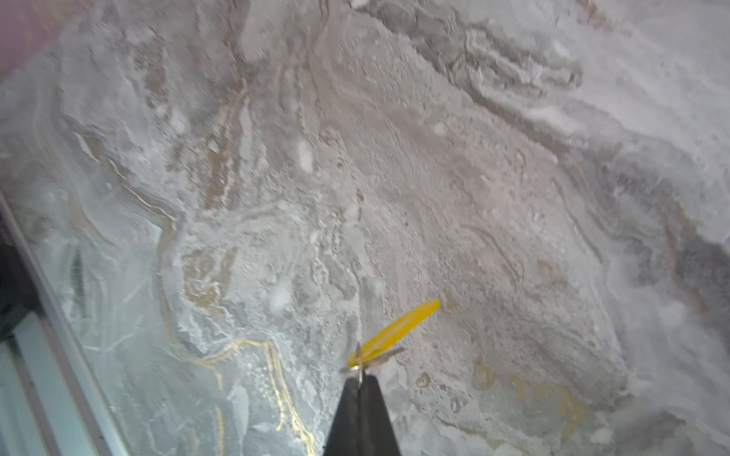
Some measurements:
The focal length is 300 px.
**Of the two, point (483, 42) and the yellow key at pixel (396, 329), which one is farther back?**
point (483, 42)

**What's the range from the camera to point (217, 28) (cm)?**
34.4 centimetres

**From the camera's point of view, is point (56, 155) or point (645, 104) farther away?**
point (56, 155)

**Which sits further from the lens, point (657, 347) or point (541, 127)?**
point (541, 127)

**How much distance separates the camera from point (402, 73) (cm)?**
26.8 centimetres

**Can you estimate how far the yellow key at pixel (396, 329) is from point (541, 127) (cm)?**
17.4 centimetres

